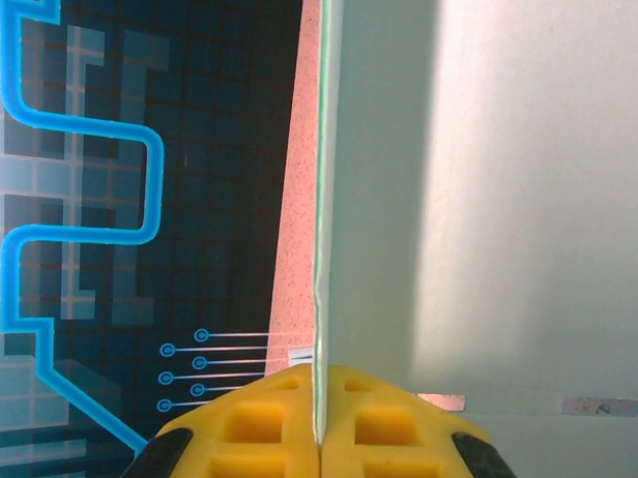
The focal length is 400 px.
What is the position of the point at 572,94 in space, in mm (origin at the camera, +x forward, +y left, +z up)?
(88, -56, 32)

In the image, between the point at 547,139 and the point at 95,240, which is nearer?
the point at 547,139

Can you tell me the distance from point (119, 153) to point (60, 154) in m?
0.057

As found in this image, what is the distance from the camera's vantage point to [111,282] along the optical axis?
1.489 ft

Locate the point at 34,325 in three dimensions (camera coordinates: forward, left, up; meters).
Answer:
(0.435, 0.311, -0.095)

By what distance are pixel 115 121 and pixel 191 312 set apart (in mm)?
233

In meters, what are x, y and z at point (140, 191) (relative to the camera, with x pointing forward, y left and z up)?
(0.447, 0.199, 0.053)

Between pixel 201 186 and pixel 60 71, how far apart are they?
0.178 m

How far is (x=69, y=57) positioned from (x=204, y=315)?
31.3 centimetres

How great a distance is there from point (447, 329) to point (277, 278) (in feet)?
1.381

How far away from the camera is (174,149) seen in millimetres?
450

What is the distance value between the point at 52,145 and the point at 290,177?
0.252 m

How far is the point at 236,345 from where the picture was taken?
515 mm

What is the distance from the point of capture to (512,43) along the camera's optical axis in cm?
8.6

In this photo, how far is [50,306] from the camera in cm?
43.6

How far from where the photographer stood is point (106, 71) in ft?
1.364

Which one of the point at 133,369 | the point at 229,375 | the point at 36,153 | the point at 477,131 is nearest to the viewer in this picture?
the point at 477,131

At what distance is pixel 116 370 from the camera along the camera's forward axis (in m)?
0.472

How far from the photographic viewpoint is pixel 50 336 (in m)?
0.442

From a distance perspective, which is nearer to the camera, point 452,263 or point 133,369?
point 452,263

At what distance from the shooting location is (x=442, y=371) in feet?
0.303

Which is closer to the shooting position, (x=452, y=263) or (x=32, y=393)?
(x=452, y=263)

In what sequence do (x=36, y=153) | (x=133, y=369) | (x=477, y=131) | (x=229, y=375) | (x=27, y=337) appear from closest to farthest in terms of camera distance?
(x=477, y=131)
(x=36, y=153)
(x=27, y=337)
(x=133, y=369)
(x=229, y=375)
